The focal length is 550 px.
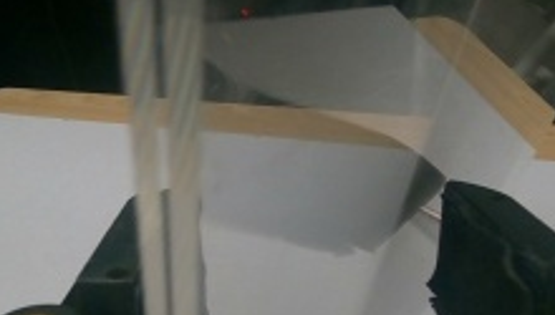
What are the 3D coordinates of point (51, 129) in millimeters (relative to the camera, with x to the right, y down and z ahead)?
(-212, -26, 511)

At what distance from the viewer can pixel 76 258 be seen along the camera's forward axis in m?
0.345

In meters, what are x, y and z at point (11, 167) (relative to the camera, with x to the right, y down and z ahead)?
(-0.223, 0.009, 0.453)

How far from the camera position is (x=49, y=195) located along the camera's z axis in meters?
0.413

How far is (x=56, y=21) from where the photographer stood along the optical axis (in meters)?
1.418

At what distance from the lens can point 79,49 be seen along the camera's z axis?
1467 mm

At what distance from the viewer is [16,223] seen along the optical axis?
1.256 ft

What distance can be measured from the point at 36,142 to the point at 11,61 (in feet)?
3.125

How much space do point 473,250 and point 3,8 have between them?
4.669 feet

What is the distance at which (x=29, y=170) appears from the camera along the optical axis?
1.469 ft

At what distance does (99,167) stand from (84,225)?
78 millimetres

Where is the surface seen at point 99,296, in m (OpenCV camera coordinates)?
(-0.023, 0.018, 0.070)

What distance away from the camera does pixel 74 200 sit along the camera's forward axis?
0.403m

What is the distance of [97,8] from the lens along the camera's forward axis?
1.447 meters

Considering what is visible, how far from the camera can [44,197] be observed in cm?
41.1
